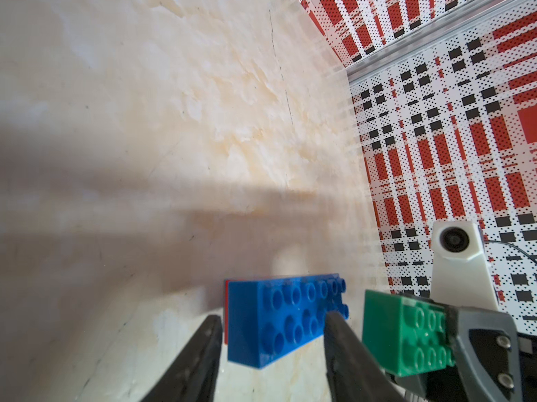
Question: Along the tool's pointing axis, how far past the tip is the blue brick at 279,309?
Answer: 1.0 centimetres

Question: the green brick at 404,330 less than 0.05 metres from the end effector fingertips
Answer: nope

